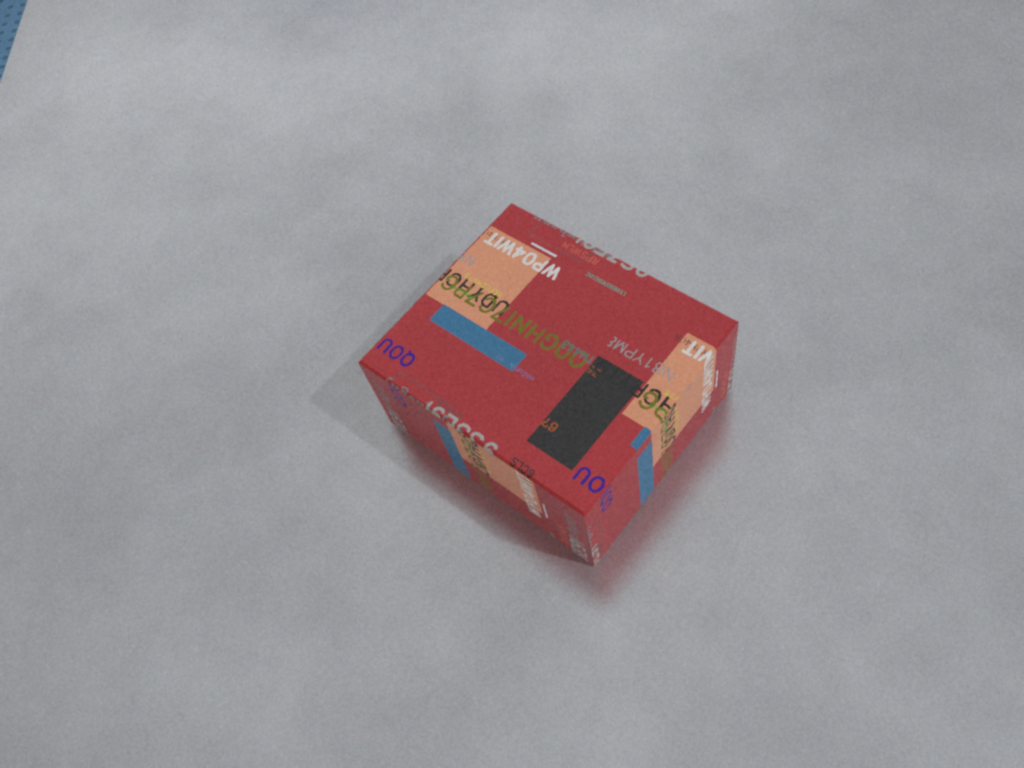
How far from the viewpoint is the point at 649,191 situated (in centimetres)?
32.6

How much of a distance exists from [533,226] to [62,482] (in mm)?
175

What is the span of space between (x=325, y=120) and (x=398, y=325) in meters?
0.145

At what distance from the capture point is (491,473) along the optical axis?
25.6 centimetres

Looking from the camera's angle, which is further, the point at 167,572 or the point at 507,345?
the point at 167,572

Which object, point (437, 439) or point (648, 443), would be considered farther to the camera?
point (437, 439)

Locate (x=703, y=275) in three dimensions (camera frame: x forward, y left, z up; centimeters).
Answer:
(30.4, -6.4, 3.6)

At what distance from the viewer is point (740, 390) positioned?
0.919ft

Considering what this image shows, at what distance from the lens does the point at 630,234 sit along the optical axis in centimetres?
31.7

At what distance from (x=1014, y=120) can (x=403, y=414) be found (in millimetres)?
235

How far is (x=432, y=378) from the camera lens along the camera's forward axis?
0.832ft

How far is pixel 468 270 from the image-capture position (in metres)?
0.271

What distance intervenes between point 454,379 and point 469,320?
0.020 metres

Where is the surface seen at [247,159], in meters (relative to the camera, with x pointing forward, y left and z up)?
(0.366, 0.106, 0.090)

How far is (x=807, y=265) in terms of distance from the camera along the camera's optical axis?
30.0 cm

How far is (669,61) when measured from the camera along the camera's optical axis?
358 millimetres

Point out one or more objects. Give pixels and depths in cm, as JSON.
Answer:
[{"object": "box", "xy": [554, 376], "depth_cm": 24.8}]

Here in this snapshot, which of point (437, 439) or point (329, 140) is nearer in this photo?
point (437, 439)
